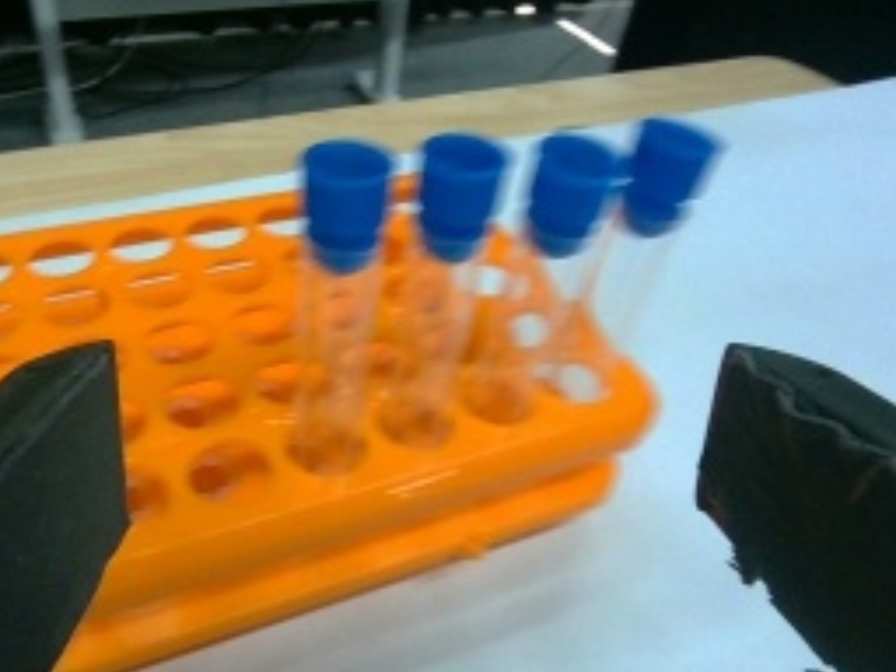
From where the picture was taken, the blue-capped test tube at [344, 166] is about 12.9 cm away.
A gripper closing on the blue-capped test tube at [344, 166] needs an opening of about 1.4 cm.
